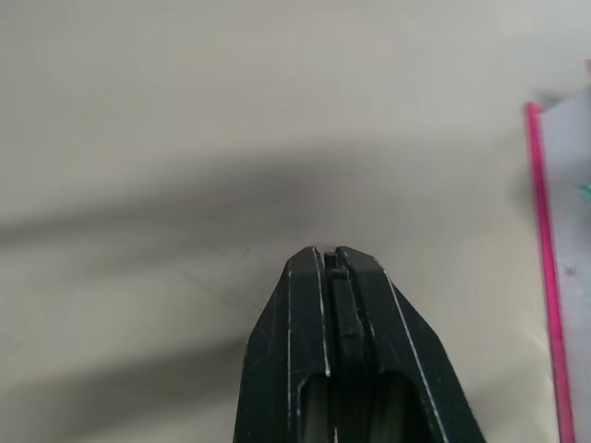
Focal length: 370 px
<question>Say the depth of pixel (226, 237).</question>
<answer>Approx. 10.1 centimeters.</answer>
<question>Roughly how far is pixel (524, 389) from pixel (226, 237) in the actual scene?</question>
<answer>Approx. 9.8 centimeters.</answer>
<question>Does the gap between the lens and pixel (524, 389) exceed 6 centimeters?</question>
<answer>Yes.</answer>
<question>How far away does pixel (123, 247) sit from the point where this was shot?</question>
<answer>Approx. 9.3 centimeters.</answer>
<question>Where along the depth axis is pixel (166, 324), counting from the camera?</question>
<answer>Approx. 9.0 centimeters.</answer>
